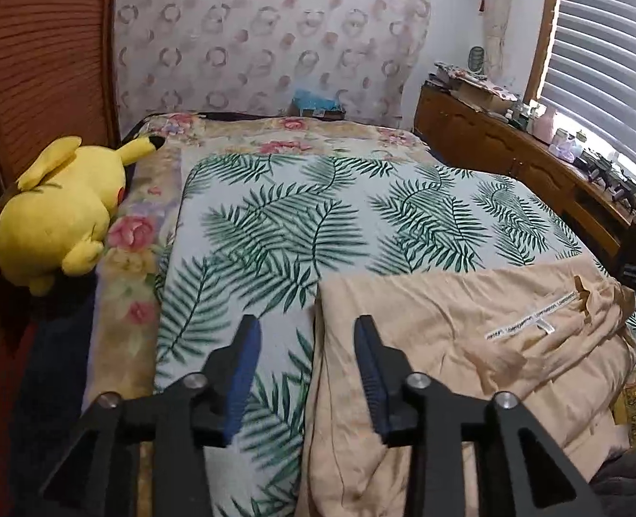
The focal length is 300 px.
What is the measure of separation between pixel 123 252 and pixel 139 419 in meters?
0.569

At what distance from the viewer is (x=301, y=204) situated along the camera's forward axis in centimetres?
34.8

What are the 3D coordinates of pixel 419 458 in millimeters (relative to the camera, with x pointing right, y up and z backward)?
(22, -44, -53)

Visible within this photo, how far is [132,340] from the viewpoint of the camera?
41.5 centimetres

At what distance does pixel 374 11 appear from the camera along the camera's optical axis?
1.551 metres

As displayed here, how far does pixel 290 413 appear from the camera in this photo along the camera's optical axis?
0.571 ft

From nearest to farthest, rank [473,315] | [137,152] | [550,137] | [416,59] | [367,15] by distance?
[473,315], [137,152], [550,137], [367,15], [416,59]

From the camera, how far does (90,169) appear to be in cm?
47.9

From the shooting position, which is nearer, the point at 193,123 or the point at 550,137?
the point at 193,123

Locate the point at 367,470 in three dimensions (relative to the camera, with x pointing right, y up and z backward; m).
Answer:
(0.029, -0.124, -0.143)

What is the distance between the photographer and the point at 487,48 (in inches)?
62.49

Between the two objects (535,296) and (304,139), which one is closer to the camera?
(535,296)

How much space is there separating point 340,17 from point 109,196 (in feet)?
6.331

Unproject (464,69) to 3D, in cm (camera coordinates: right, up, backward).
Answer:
(122.1, 154.0, -191.0)

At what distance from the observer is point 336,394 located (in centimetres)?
18.0

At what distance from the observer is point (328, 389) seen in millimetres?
181

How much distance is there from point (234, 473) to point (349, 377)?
9.9 cm

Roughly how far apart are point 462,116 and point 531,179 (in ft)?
2.308

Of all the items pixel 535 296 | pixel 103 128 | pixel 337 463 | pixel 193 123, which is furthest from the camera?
pixel 193 123

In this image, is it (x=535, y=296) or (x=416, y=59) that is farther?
(x=416, y=59)

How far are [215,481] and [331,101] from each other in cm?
217.2

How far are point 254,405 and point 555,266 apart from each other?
415 millimetres

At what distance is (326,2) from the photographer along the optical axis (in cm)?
146.7
